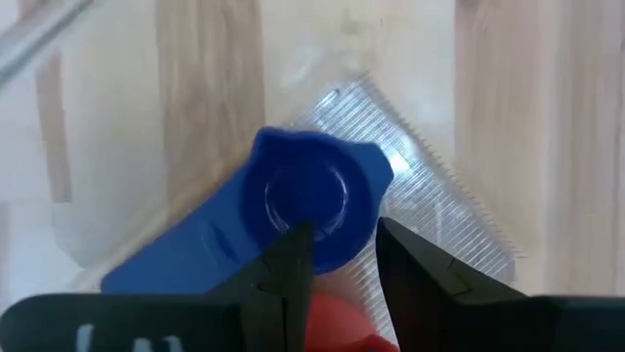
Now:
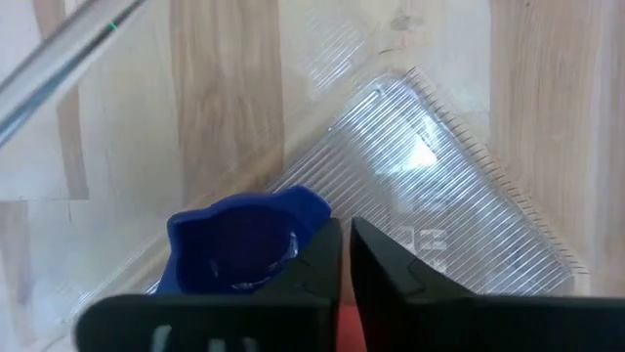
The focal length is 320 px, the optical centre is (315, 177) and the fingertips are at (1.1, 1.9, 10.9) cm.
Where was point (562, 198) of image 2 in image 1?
[513, 203]
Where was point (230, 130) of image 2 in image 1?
[214, 136]
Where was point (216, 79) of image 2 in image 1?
[201, 88]
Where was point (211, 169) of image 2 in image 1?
[193, 171]
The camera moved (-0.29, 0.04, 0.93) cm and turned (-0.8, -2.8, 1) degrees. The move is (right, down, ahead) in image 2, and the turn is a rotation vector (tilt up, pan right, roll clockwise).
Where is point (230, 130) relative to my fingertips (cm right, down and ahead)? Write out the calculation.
Same point in image 1: (214, 136)
Lens distortion: small
Corrected for the turn = (214, 136) rotated by (0.8, 2.8, -1) degrees = (230, 134)
Disparity in y = 134 - 130 = 4 px, too small to triangulate
Depth ~ 13.5 cm
Right of the camera = (x - centre x) * depth / focal length = (230 - 315) * 13.5 / 320 = -3.6 cm
Down from the camera = (y - centre y) * depth / focal length = (130 - 177) * 13.5 / 320 = -2.0 cm
Offset = (right, down, depth) - fingertips = (-3.6, -2.0, 13.5) - (1.1, 1.9, 10.9) = (-4.7, -3.9, 2.6) cm
Between the fingers? no
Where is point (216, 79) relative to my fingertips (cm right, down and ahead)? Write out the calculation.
Same point in image 1: (201, 88)
Lens distortion: small
Corrected for the turn = (201, 88) rotated by (0.8, 2.8, -1) degrees = (216, 86)
Disparity in y = 86 - 79 = 7 px, too small to triangulate
Depth ~ 13.4 cm
Right of the camera = (x - centre x) * depth / focal length = (216 - 315) * 13.4 / 320 = -4.1 cm
Down from the camera = (y - centre y) * depth / focal length = (79 - 177) * 13.4 / 320 = -4.1 cm
Offset = (right, down, depth) - fingertips = (-4.1, -4.1, 13.4) - (1.1, 1.9, 10.9) = (-5.2, -6.0, 2.5) cm
Between the fingers? no
